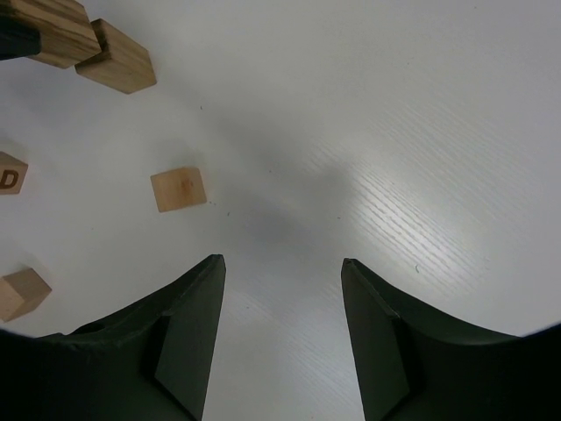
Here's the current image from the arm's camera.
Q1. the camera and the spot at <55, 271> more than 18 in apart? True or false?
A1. false

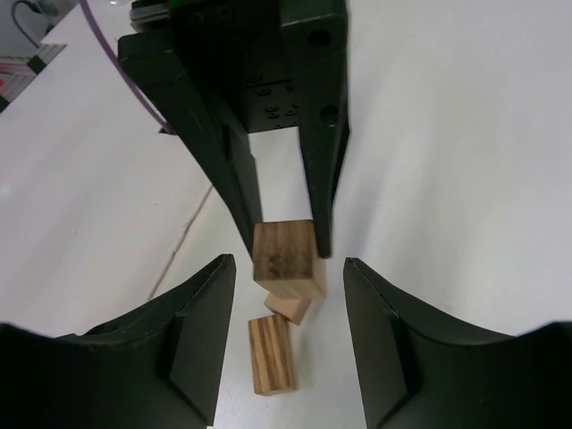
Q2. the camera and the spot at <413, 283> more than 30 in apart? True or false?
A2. false

